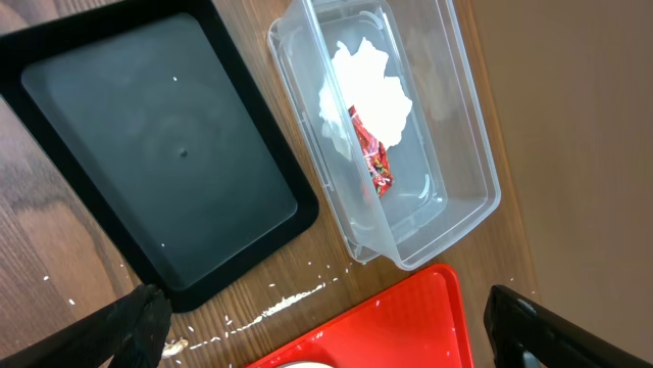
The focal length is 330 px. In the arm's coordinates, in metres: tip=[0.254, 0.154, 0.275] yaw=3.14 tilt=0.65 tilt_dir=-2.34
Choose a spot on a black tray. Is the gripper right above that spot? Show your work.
Black tray: at (141, 110)
Going straight down, the gripper lands at: (199, 213)
Error right in the picture ≈ -0.055 m
Error up in the picture ≈ 0.102 m
Picture right, in the arm's axes = (cos(yaw), sin(yaw)) = (cos(3.14), sin(3.14)) = (-1.000, 0.002)
Picture up, in the arm's axes = (-sin(yaw), cos(yaw)) = (-0.002, -1.000)
Move = error right × picture right + error up × picture up = -0.055 × (-1.000, 0.002) + 0.102 × (-0.002, -1.000) = (0.055, -0.102) m
Target = tip + move = (0.254, 0.154) + (0.055, -0.102) = (0.309, 0.052) m
Length of the move = √(0.055² + (-0.102)²) = 0.116 m
Lined up (within 0.02 m)? 0.116 ≥ 0.02, so no
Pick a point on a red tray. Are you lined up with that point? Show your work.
Red tray: at (402, 330)
Going straight down, the gripper lands at: (199, 213)
Error right in the picture ≈ 0.281 m
Error up in the picture ≈ -0.183 m
Picture right, in the arm's axes = (cos(yaw), sin(yaw)) = (cos(3.14), sin(3.14)) = (-1.000, 0.002)
Picture up, in the arm's axes = (-sin(yaw), cos(yaw)) = (-0.002, -1.000)
Move = error right × picture right + error up × picture up = 0.281 × (-1.000, 0.002) + (-0.183) × (-0.002, -1.000) = (-0.281, 0.184) m
Target = tip + move = (0.254, 0.154) + (-0.281, 0.184) = (-0.027, 0.338) m
Length of the move = √((-0.281)² + 0.184²) = 0.336 m
Lined up (within 0.02 m)? 0.336 ≥ 0.02, so no
